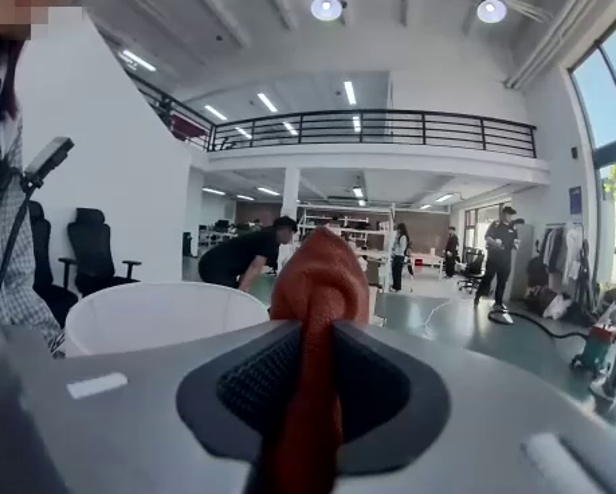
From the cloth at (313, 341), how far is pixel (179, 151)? Approximately 3.252 m
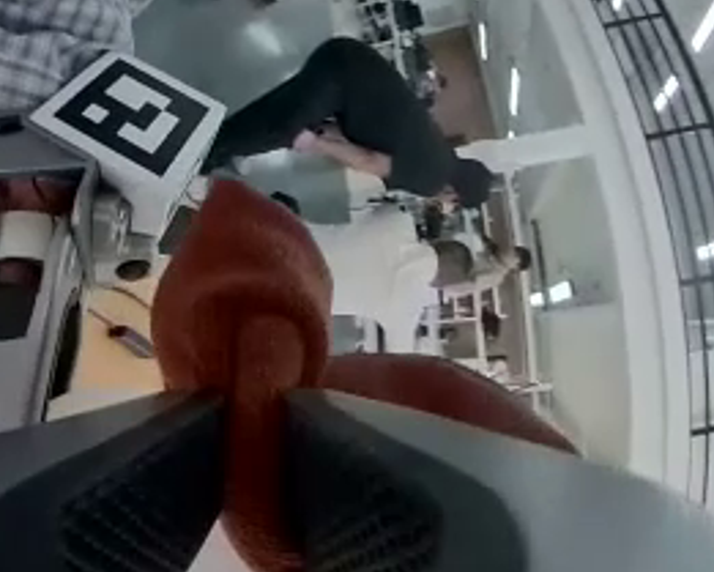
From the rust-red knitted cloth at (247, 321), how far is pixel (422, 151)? Approximately 1.518 m
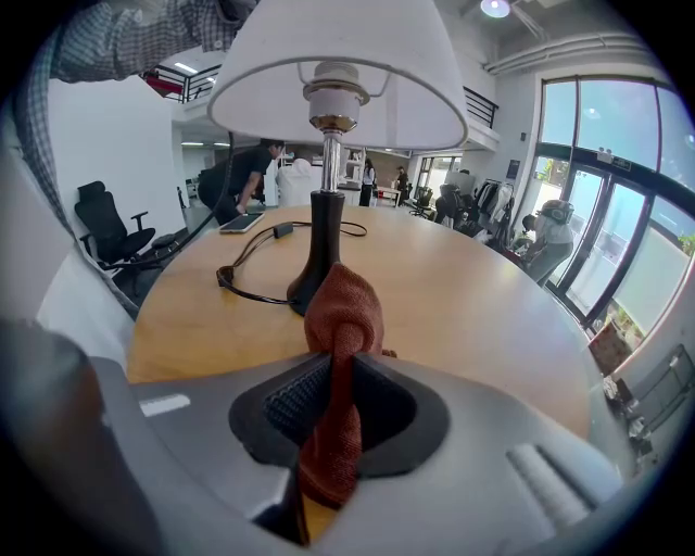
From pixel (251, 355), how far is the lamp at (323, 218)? Approximately 0.147 m
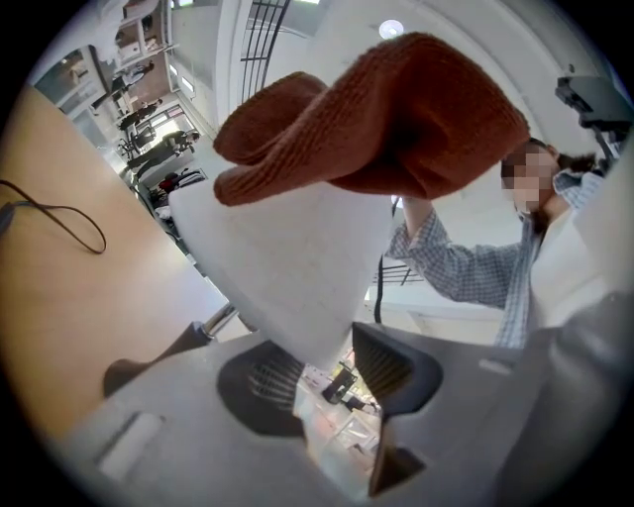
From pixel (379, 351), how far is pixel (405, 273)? Approximately 3.836 m
